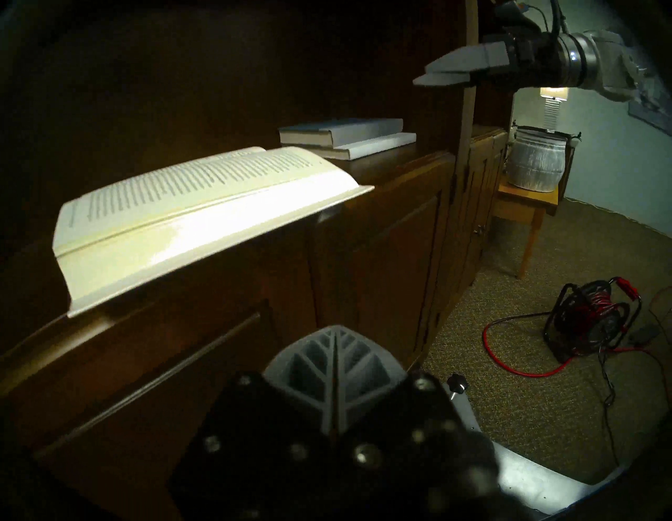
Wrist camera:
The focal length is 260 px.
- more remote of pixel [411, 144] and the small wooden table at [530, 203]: The small wooden table at [530, 203]
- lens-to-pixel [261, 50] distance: 43 cm
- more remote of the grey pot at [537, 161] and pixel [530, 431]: The grey pot at [537, 161]
